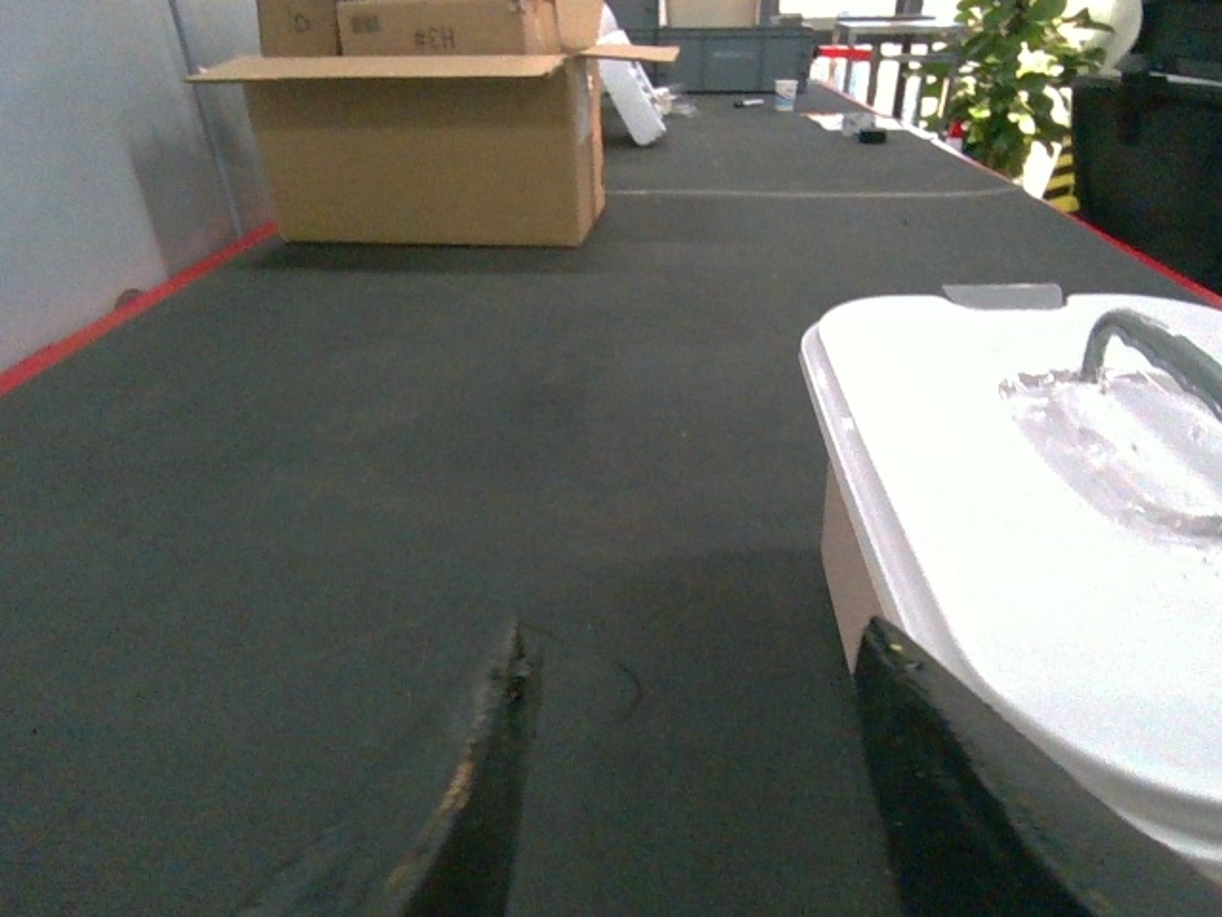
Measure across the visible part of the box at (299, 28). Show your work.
True size ≈ 10.6 cm
Edge pixels: (260, 28), (337, 28)
Apparent size = 337 - 260 = 77 px
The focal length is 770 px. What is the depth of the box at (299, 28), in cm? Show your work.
Depth = focal length * true size / apparent size = 770 * 10.6 / 77 = 106.0 cm
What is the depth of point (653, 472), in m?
0.60
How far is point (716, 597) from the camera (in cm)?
47.3
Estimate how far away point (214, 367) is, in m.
0.80
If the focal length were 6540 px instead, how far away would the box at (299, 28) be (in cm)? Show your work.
Depth = focal length * true size / apparent size = 6540 * 10.6 / 77 = 900.3 cm
